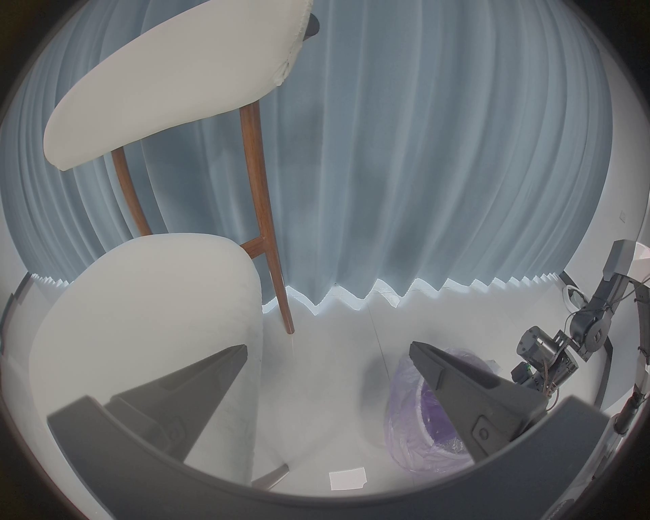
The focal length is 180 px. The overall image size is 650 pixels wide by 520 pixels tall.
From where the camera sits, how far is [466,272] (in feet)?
2.512

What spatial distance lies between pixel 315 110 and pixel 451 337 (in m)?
0.879

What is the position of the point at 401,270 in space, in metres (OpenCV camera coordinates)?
(0.310, 0.038, 0.680)

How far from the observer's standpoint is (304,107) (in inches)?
11.40

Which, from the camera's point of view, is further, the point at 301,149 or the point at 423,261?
the point at 423,261

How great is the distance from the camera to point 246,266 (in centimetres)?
20.5

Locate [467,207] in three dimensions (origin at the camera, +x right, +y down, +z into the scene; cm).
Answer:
(53.3, -20.0, 52.8)

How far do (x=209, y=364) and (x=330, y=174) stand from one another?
40.6cm

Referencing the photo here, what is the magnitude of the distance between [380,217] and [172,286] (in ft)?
1.521

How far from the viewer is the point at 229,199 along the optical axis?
36.6 cm

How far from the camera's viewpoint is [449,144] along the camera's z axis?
1.204 ft

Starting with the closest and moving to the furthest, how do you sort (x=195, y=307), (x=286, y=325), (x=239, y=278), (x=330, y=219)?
(x=195, y=307), (x=239, y=278), (x=330, y=219), (x=286, y=325)

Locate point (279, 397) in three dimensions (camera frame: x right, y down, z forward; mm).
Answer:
(-133, 403, 427)

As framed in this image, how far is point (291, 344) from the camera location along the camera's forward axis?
0.556m

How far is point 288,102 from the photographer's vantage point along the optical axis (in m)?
0.298

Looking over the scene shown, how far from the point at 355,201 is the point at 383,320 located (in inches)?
19.25

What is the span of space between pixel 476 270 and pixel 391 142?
2.645 feet

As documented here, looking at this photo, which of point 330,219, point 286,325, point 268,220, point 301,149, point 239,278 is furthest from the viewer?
point 286,325

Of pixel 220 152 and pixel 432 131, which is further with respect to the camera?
pixel 432 131

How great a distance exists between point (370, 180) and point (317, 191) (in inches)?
5.61

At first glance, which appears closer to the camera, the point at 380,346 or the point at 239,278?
the point at 239,278

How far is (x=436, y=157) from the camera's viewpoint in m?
0.410

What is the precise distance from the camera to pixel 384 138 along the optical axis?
34.1 centimetres
